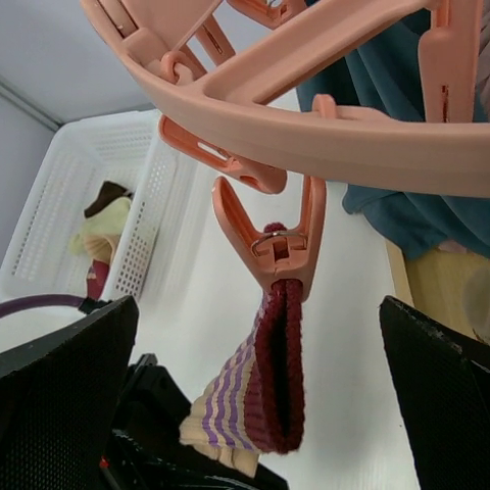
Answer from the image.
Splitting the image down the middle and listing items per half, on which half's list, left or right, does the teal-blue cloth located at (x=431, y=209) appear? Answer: right
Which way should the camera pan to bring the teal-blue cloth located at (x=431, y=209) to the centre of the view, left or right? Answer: right
